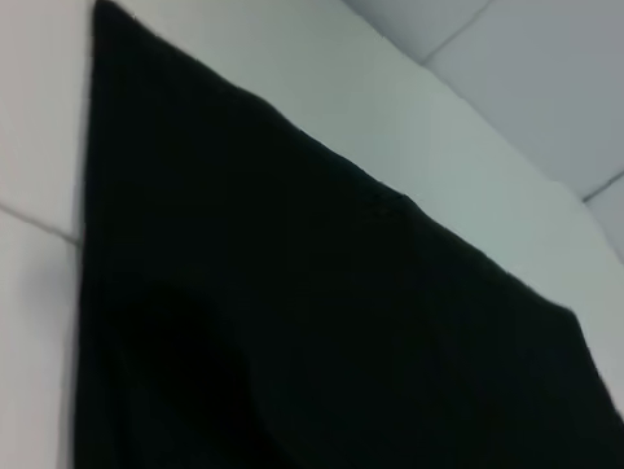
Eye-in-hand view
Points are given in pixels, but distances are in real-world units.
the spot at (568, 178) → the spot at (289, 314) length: 86 centimeters
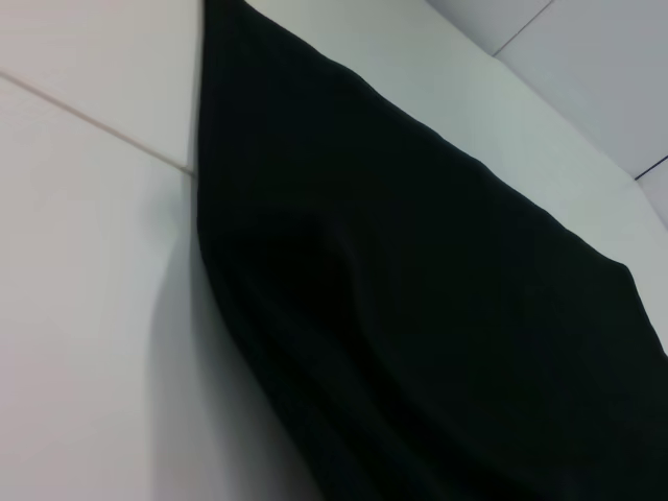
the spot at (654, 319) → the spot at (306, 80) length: 49 centimeters
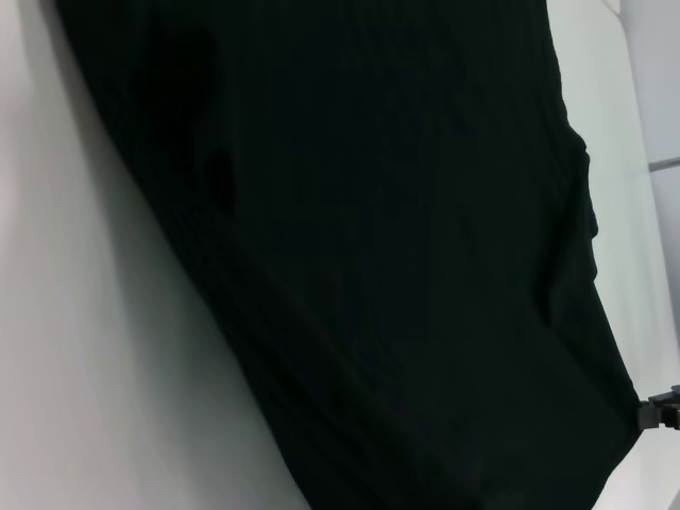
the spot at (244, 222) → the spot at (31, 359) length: 10 centimeters
